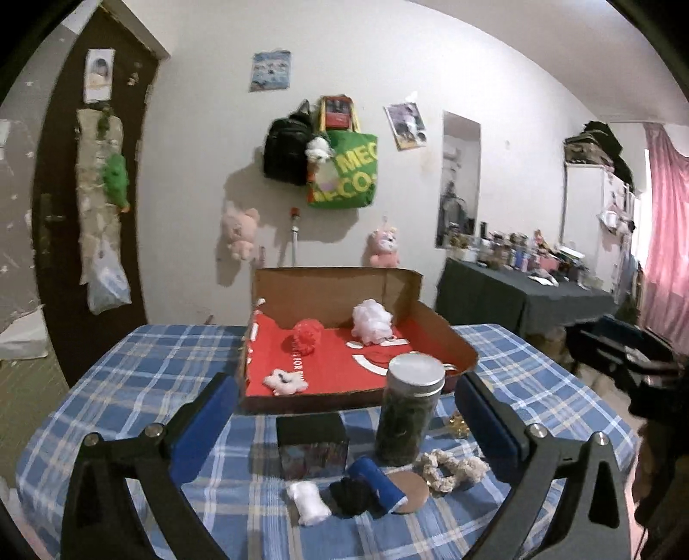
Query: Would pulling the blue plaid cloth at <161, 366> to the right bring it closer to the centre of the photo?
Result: yes
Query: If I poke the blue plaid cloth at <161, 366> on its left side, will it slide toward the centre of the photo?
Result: yes
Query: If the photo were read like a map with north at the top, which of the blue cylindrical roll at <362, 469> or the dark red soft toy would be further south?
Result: the blue cylindrical roll
